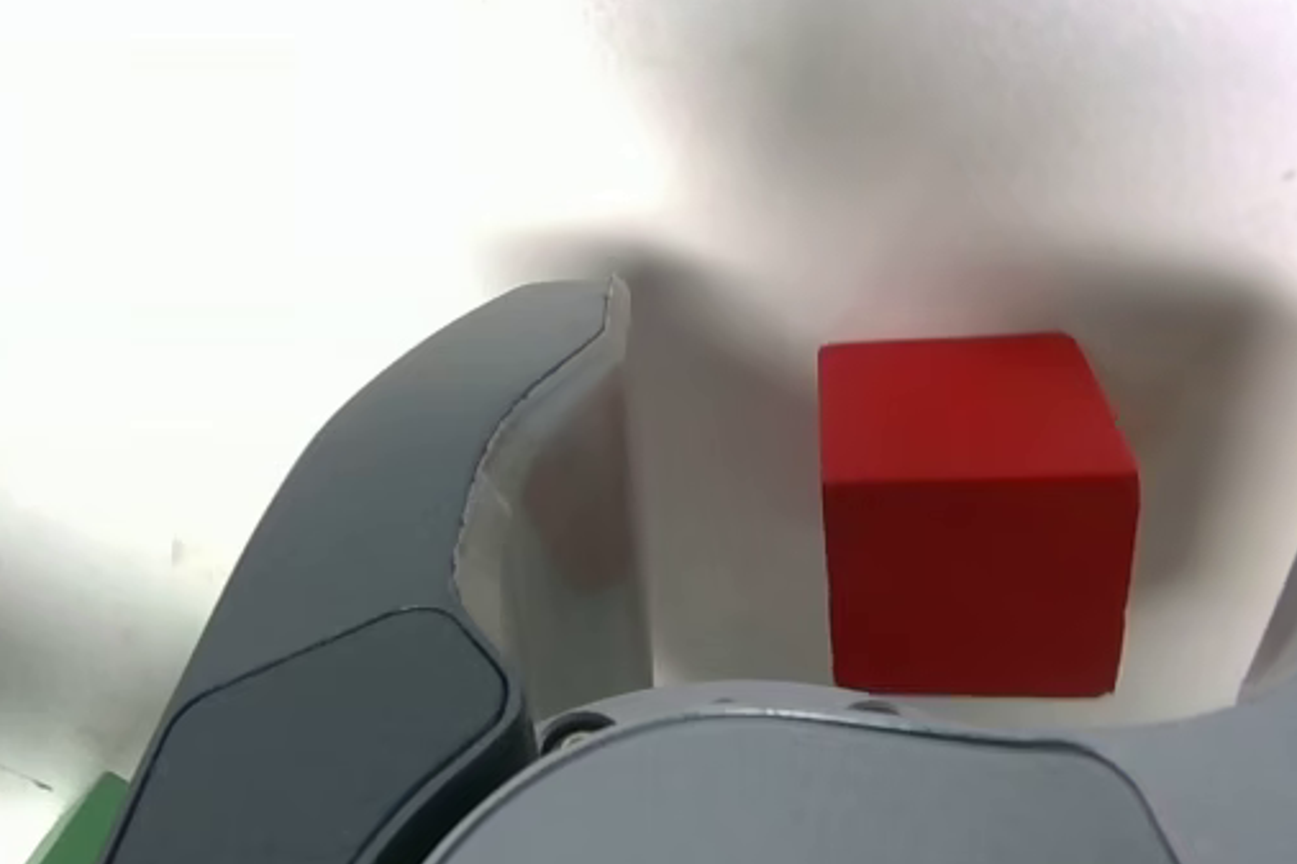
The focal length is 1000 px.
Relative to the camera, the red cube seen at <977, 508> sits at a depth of 13.0 cm.
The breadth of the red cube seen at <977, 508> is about 4.0 cm.
